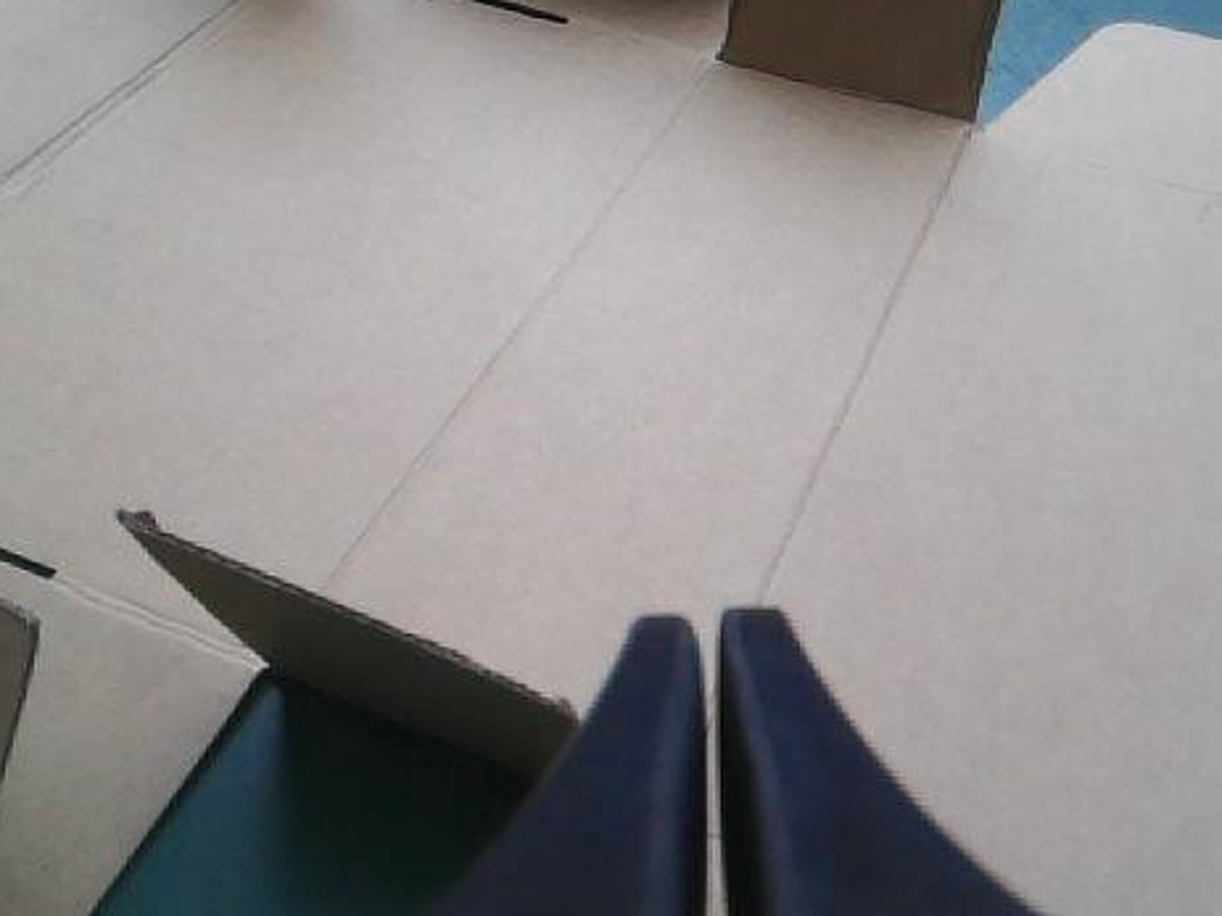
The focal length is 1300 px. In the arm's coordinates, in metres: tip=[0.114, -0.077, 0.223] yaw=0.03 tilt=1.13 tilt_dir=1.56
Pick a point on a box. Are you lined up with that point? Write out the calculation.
Box: pixel (523, 246)
Spot straight below the gripper: below the picture
Gap right in the picture ≈ -0.040 m
Gap up in the picture ≈ 0.251 m
Picture right, in the arm's axes = (cos(yaw), sin(yaw)) = (cos(0.03), sin(0.03)) = (1.000, 0.030)
Picture up, in the arm's axes = (-sin(yaw), cos(yaw)) = (-0.030, 1.000)
Move = gap right * picture right + gap up * picture up = -0.040 * (1.000, 0.030) + 0.251 * (-0.030, 1.000) = (-0.048, 0.250) m
Target = tip + move = (0.114, -0.077) + (-0.048, 0.250) = (0.066, 0.173) m
Distance to move = sqrt((-0.048)^2 + 0.250^2) = 0.255 m
Lined up (within 0.02 m)? 0.255 >= 0.02, so no
